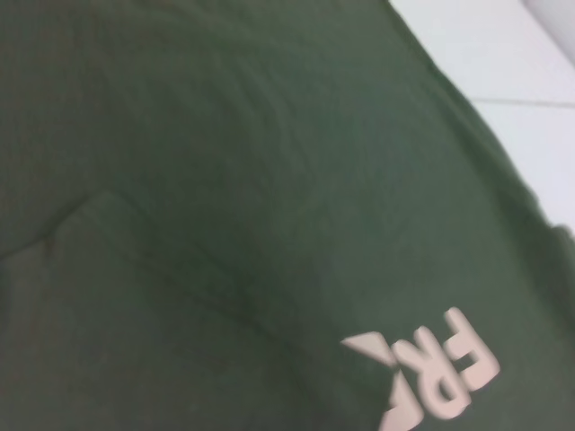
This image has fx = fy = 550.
Input: Along the optical axis, what's the offset from the spot at pixel x=54, y=285 to the spot at pixel x=107, y=156? Tell me briefly.
Output: Close to 5.3cm.
Input: Looking at this photo, what's the depth of the spot at pixel x=105, y=234? Tell me briefly.
Output: It's about 26.0cm away.
Input: In the actual world, the spot at pixel x=105, y=234 is how far from the spot at pixel x=54, y=285? Tell me briefly.
Output: Estimated: 3.5cm.
Input: So how far away from us is the spot at pixel x=19, y=332 in this picture? Tell me briefly.
Output: It's 21.9cm away.
